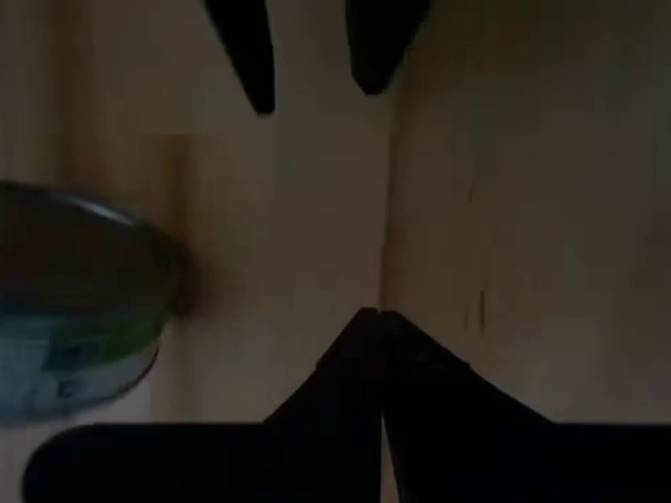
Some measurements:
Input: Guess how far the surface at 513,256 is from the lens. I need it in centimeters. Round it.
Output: 13 cm.
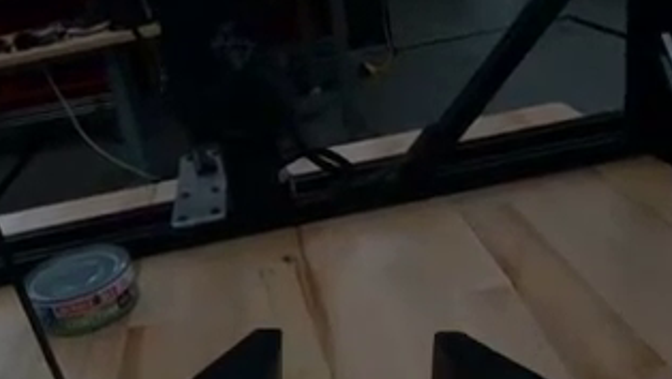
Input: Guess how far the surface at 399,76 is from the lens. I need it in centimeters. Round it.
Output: 343 cm.
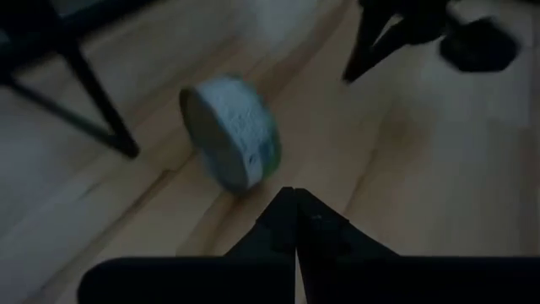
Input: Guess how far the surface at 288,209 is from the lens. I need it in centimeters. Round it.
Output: 8 cm.
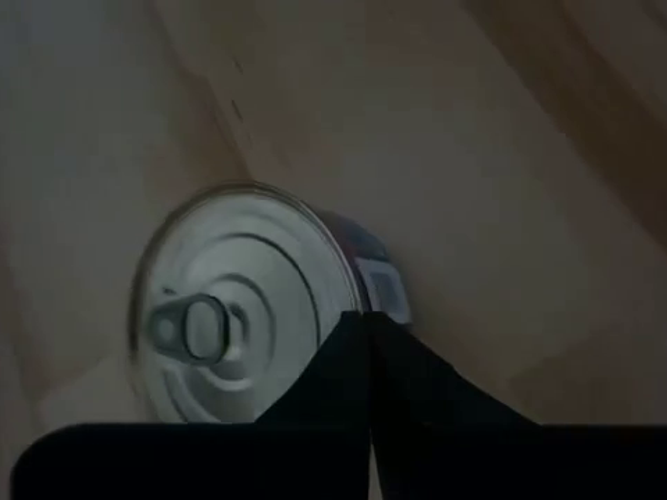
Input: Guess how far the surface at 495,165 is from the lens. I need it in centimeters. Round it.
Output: 17 cm.
